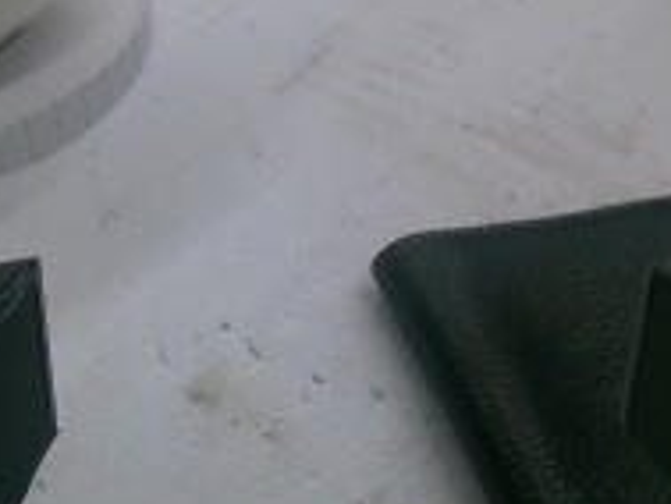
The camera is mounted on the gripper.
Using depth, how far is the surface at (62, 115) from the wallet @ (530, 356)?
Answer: About 0.139m, straight-line.
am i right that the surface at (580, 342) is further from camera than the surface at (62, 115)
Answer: no
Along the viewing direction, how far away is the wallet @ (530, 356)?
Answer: That's 0.168m.
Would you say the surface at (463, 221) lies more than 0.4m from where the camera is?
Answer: no
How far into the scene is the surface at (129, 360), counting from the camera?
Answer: Around 0.170m.
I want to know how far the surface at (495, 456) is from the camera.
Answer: Maybe 0.154m.
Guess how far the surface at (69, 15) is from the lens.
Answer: Roughly 0.235m.
